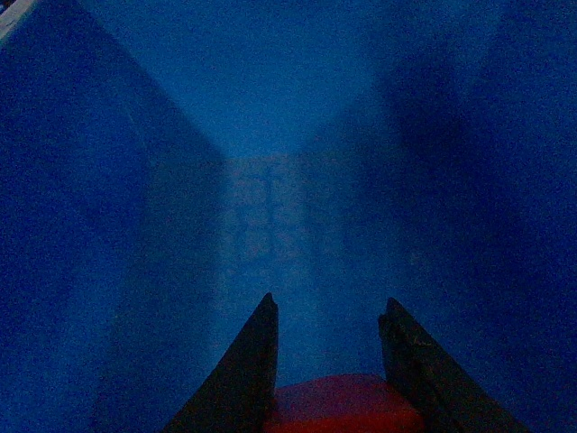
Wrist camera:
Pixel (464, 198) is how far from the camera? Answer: The distance between the lens and pixel (464, 198) is 13 inches.
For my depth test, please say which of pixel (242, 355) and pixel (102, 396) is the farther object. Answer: Between pixel (102, 396) and pixel (242, 355), the one that lies farther from the camera is pixel (102, 396).
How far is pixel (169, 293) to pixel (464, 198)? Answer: Going straight from pixel (169, 293) to pixel (464, 198) covers 11 inches.
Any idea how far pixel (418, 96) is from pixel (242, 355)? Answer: Pixel (242, 355) lies at a distance from pixel (418, 96) of about 13 inches.
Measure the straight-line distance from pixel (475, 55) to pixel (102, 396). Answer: Pixel (475, 55) and pixel (102, 396) are 15 inches apart.
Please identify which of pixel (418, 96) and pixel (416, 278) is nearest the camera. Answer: Of pixel (418, 96) and pixel (416, 278), the one in front from the camera's view is pixel (416, 278).
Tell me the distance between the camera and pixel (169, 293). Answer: The scene depth at pixel (169, 293) is 11 inches.
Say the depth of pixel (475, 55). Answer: Pixel (475, 55) sits 12 inches from the camera.
